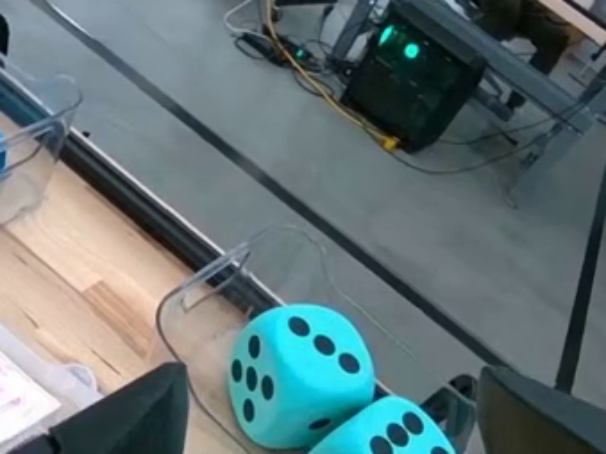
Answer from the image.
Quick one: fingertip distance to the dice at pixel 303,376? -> 10.9 inches
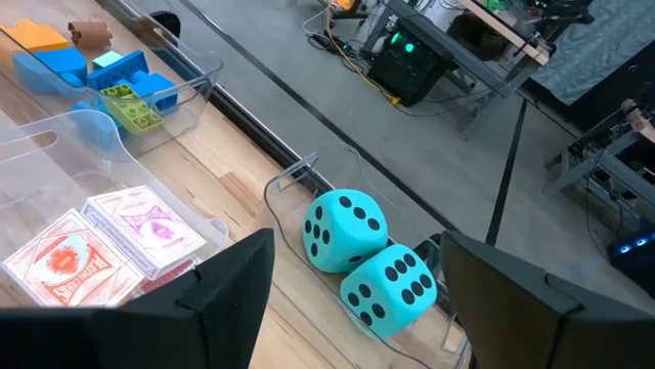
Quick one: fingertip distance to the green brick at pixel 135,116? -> 14.5 inches
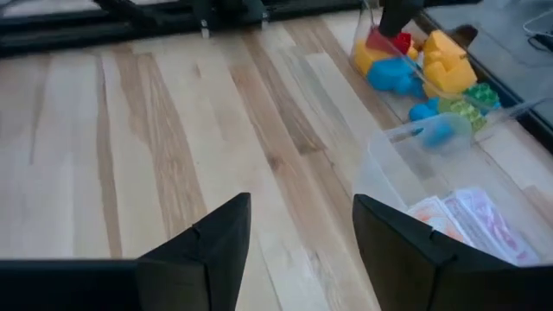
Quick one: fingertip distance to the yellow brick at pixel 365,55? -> 16.0 inches
